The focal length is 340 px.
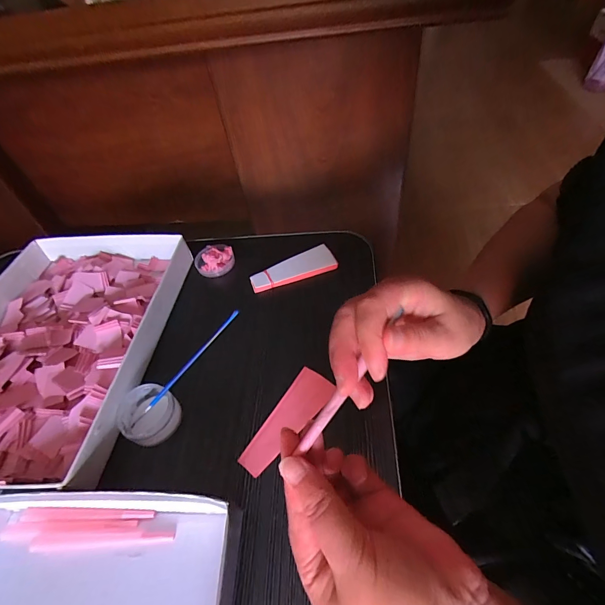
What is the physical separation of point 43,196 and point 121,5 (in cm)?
55.9

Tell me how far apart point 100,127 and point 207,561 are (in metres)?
0.794

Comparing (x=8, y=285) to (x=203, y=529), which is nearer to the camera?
(x=203, y=529)

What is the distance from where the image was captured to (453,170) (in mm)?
1607

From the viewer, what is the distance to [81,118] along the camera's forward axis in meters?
0.687

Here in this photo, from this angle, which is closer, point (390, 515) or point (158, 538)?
point (390, 515)

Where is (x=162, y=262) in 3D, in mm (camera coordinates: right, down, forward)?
(-199, -56, 485)

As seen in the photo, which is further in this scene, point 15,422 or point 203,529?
point 15,422

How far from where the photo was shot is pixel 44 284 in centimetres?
46.7

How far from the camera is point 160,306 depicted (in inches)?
15.92

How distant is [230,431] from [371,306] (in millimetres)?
214

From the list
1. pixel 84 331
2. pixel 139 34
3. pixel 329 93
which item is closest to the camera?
pixel 84 331

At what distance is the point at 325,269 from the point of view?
437 mm

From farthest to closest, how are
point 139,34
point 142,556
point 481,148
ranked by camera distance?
point 481,148 → point 139,34 → point 142,556

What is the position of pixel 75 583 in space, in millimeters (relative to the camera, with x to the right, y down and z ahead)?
(-172, 213, 258)

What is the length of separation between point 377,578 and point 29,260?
0.557 meters

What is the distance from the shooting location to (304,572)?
0.643 ft

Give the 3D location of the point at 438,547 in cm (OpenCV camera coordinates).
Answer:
(7.4, 13.3, 18.5)

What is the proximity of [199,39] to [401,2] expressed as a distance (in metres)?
0.256

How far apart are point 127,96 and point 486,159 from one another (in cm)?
173.5

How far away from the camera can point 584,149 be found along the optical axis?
1.917m

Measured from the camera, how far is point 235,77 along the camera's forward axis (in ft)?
1.735

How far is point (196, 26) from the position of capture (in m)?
0.425
